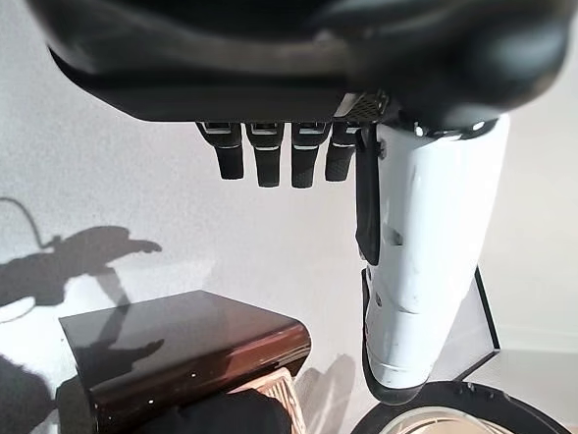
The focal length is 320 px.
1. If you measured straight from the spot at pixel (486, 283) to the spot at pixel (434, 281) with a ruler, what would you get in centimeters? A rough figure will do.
216 centimeters
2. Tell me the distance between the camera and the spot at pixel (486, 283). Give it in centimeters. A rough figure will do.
190 centimeters
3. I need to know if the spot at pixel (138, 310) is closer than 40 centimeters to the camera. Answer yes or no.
no
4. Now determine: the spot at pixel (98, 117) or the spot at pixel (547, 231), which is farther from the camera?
the spot at pixel (547, 231)
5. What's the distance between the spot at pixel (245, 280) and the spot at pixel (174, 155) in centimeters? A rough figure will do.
38 centimeters
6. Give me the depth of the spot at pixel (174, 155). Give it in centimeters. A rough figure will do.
80 centimeters
